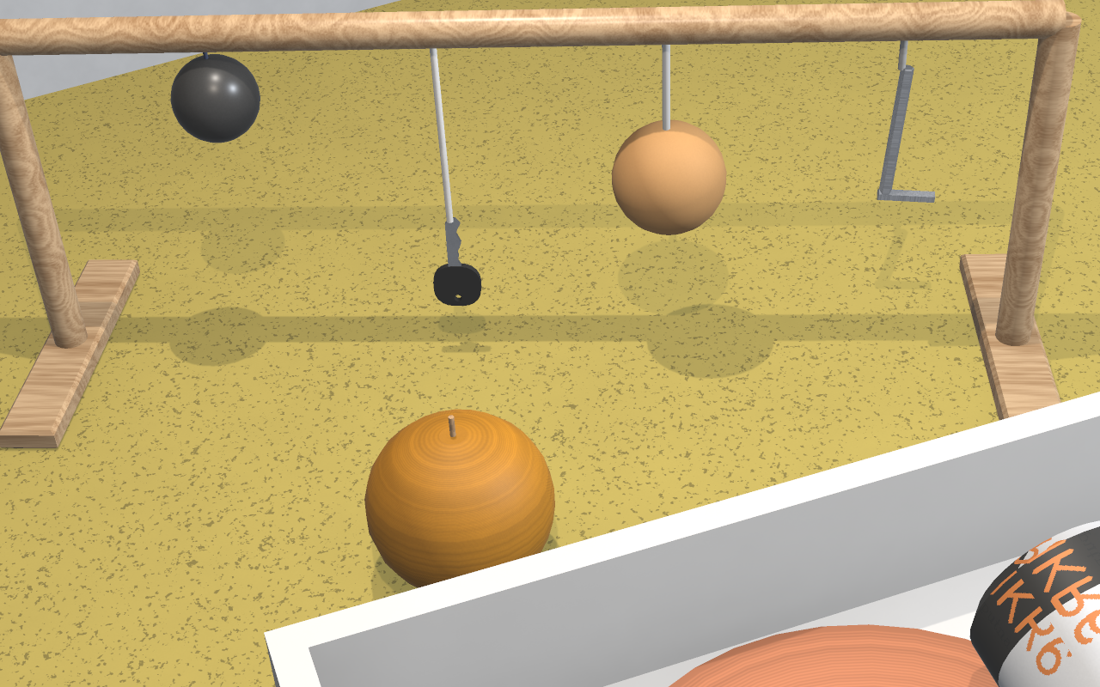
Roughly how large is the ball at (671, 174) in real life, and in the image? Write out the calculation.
Physical span ~ 5.5 cm
Edge pixels: (628, 218), (709, 137)
Span in pixels = sqrt((709 - 628)**2 + (218 - 137)**2) = 115 px
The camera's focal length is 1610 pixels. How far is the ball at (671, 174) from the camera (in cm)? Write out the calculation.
Depth = focal length * physical span / span in pixels = 1610 * 5.5 / 115 = 77.0 cm
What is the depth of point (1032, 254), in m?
0.800
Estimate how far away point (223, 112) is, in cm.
76.6
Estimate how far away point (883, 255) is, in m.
0.929
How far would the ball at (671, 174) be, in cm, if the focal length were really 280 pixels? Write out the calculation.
Depth = focal length * physical span / span in pixels = 280 * 5.5 / 115 = 13.4 cm
